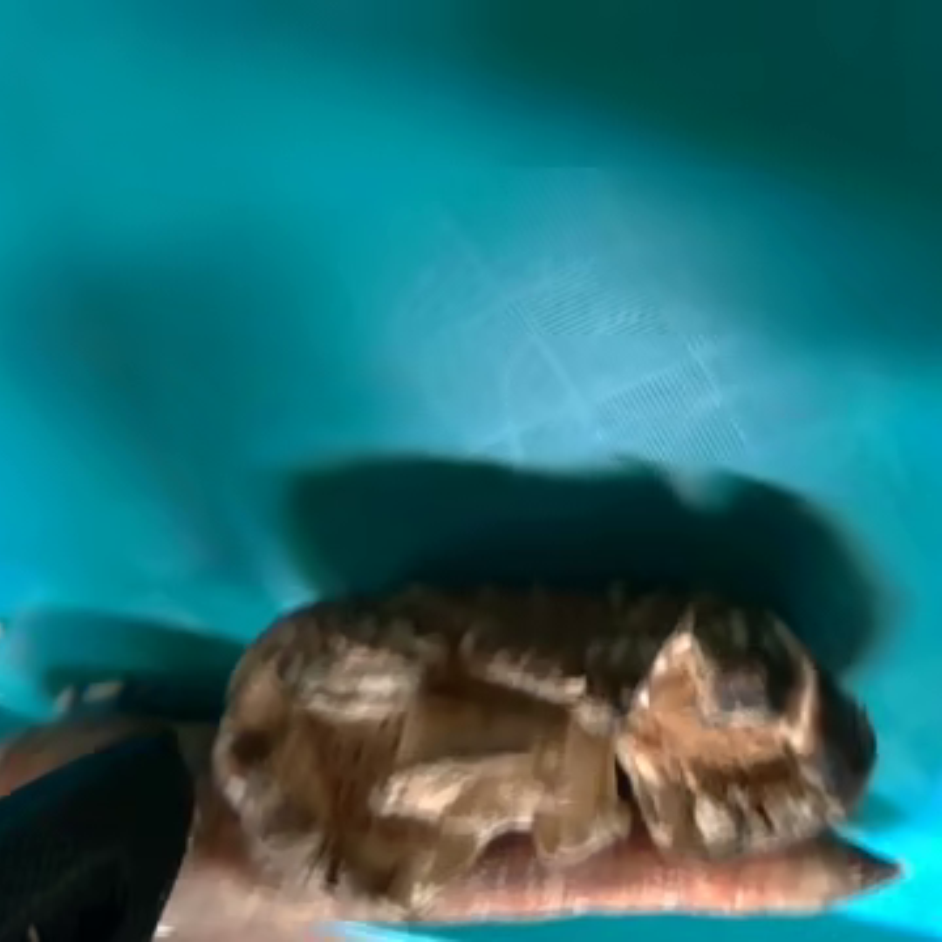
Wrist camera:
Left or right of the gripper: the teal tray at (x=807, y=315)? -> Right
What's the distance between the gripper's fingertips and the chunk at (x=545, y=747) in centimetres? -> 0.8 centimeters
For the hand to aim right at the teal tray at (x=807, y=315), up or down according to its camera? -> Up
